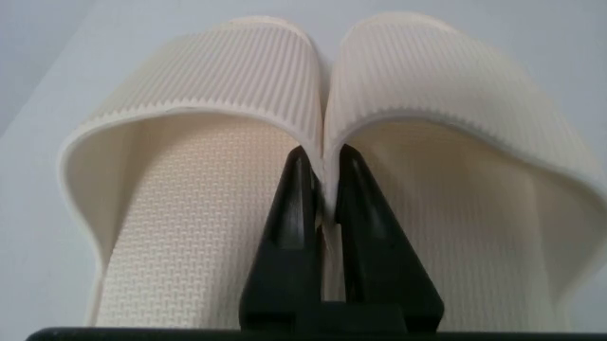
Prompt: How far from the camera would you say the surface at (x=101, y=189) is?
Response: 13.6 centimeters

Prompt: please estimate depth for the surface at (x=42, y=188)
Response: 16.6 centimeters

Prompt: From the camera's point of view, is the surface at (x=19, y=191) more than 13 centimeters away?
Response: yes

Prompt: Looking at this photo, what's the depth of the surface at (x=48, y=224)?
Response: 15.5 centimeters

